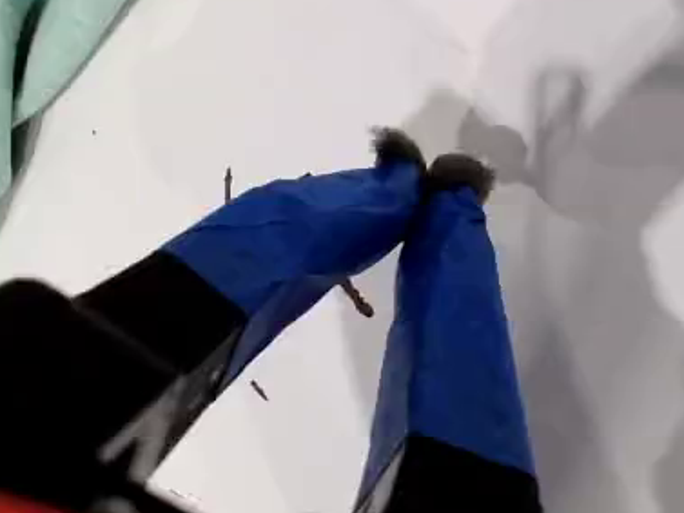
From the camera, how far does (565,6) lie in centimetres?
16.9

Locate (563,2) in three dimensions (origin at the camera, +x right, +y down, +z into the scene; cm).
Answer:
(4.3, -4.9, 16.9)

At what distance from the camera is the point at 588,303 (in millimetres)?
174

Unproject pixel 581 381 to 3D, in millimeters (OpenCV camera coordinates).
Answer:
(49, 26, 177)

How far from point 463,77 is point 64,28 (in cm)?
12.1

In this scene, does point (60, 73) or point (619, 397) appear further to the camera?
point (60, 73)

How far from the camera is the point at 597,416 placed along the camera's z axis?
0.177m

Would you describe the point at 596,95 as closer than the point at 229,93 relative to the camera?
Yes

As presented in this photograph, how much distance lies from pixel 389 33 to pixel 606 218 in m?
0.062

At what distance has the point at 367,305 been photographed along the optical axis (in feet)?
0.677

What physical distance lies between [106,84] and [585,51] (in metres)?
0.136

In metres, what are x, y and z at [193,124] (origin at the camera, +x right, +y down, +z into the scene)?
(-0.037, -0.034, 0.230)

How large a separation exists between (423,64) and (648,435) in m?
0.089

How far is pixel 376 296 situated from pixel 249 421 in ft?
0.178

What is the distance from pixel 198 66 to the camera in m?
0.226

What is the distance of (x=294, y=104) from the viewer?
21.0cm

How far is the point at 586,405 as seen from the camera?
17.8 centimetres

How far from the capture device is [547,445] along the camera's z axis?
0.184 meters

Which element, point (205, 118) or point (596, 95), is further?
point (205, 118)

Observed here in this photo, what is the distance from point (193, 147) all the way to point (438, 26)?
0.077 metres

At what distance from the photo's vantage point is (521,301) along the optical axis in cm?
18.3
